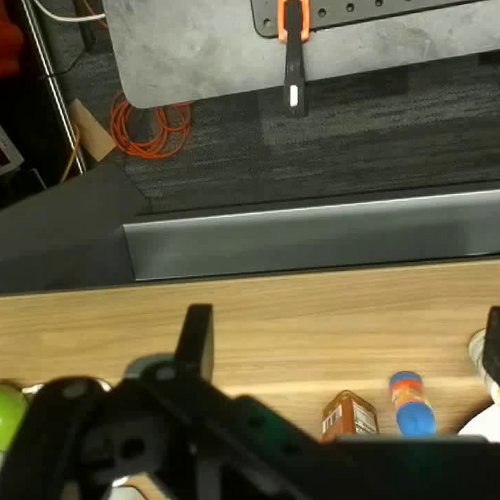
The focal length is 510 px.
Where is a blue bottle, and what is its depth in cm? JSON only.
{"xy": [411, 403], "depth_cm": 46.0}
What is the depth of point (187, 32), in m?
0.549
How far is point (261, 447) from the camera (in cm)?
8.4
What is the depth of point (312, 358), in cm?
51.6
